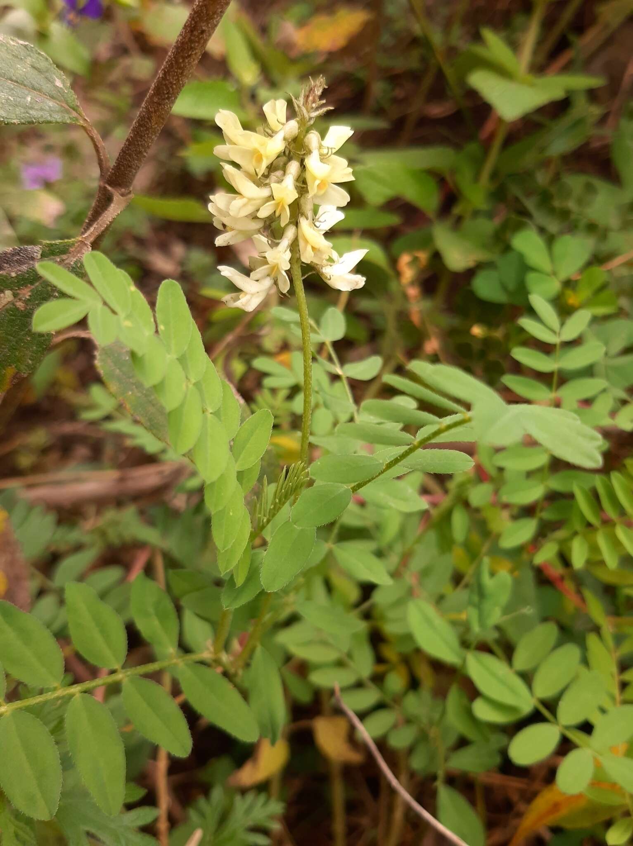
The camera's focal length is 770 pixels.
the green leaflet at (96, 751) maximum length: 2.3 cm.
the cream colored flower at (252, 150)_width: 0.8 cm.
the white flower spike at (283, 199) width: 2.7 cm.
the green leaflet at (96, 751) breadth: 1.0 cm.
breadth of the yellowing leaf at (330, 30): 1.7 cm.
